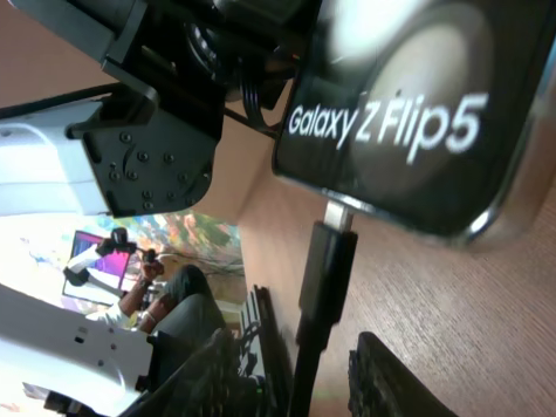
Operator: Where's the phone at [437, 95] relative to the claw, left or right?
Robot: right
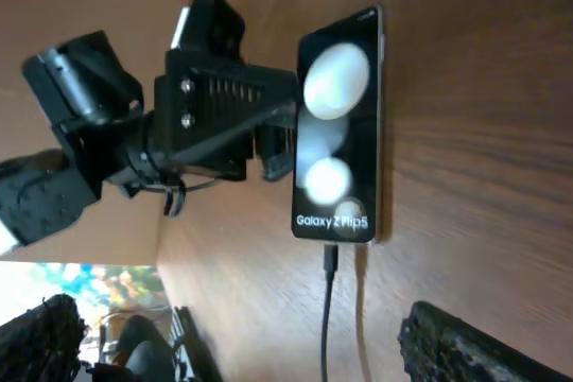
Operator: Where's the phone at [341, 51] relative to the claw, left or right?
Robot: right
